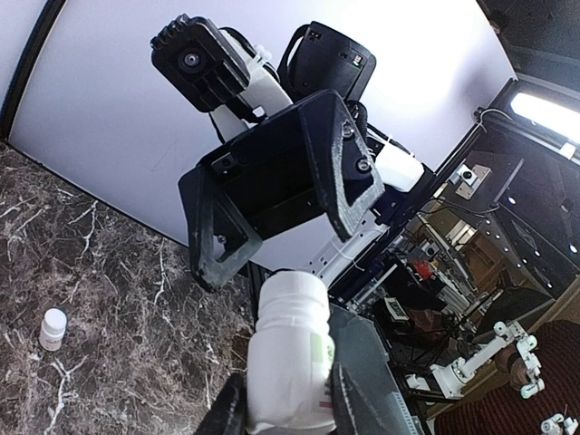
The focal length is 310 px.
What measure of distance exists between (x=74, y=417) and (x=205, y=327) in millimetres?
302

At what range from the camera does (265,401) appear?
76mm

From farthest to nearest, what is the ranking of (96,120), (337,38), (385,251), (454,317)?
(454,317)
(385,251)
(96,120)
(337,38)

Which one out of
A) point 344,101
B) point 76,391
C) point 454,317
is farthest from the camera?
point 454,317

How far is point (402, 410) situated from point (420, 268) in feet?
11.392

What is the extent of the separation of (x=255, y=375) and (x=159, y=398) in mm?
386

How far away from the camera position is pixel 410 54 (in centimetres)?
61.5

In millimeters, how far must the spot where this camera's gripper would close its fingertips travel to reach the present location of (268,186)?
127

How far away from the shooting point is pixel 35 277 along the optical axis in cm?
36.0

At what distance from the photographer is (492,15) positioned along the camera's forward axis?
1737 millimetres

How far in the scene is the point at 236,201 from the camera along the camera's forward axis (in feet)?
0.652

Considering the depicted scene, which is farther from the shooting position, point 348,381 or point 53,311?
point 53,311

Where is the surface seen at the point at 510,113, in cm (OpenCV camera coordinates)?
(56.4, -26.0, 59.4)

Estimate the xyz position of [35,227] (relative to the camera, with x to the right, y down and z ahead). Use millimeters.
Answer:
(-426, 15, 420)

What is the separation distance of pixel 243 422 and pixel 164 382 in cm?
39.9

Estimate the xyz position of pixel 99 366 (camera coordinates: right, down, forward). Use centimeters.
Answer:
(-24.9, 20.0, 34.0)

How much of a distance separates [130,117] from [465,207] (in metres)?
0.865

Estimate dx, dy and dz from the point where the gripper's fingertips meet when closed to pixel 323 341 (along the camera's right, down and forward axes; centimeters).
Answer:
(1.0, -1.5, 0.1)

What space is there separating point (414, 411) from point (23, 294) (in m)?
0.967

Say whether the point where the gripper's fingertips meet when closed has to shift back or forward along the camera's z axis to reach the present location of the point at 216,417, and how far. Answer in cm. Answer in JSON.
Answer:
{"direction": "back", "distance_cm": 2.7}

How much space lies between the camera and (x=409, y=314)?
3.259 metres

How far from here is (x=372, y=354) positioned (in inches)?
33.90

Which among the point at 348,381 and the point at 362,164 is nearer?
the point at 348,381

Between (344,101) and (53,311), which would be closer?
(344,101)

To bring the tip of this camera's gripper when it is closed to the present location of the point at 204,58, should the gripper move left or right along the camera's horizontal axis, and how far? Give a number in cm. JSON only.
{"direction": "left", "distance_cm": 4.3}

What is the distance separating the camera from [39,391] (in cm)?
25.0

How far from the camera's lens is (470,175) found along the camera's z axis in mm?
782
